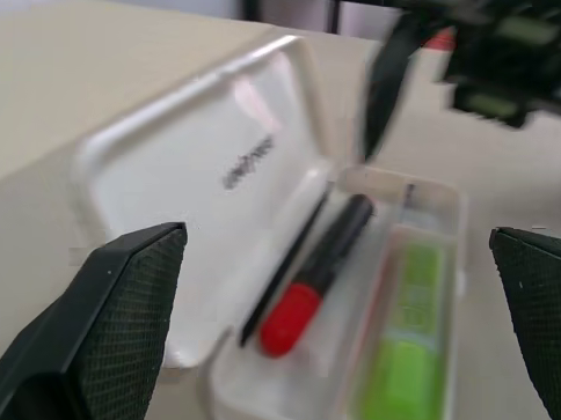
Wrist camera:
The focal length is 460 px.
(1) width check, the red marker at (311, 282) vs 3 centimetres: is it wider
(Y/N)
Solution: N
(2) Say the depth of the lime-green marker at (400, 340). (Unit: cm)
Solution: 20.3
